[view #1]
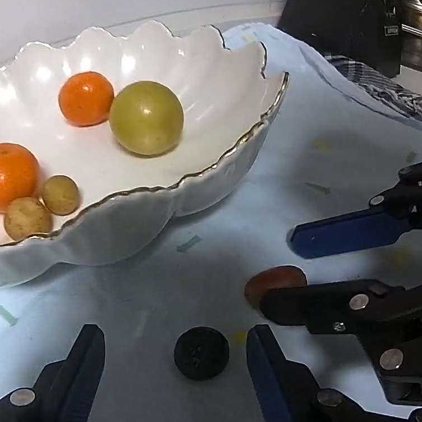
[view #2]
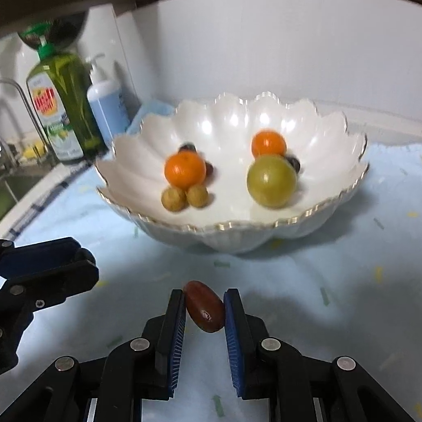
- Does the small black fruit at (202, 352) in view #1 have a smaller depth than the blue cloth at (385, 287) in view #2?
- Yes.
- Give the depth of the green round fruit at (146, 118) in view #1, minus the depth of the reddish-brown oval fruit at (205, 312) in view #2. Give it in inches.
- 3.3 in.
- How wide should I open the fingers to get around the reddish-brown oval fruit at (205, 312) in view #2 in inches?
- Roughly 0.7 in.
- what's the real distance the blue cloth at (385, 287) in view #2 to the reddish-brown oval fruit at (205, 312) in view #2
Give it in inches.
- Roughly 6.1 in.
